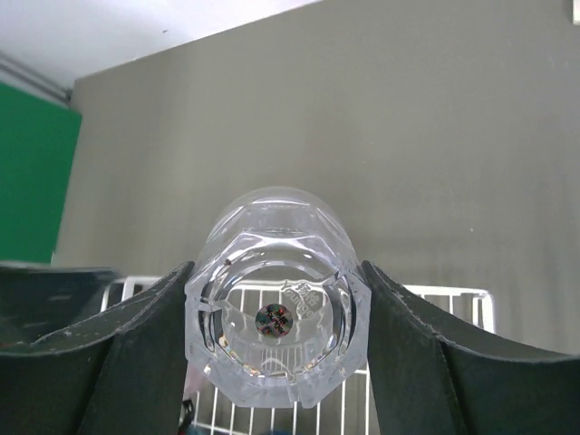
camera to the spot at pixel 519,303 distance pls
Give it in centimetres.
36.1cm
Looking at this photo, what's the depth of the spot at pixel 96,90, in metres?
0.732m
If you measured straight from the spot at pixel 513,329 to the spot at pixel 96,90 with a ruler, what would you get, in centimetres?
82.7cm
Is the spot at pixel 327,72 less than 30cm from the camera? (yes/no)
no
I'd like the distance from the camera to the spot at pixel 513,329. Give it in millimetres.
358mm
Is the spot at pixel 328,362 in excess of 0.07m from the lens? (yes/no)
yes
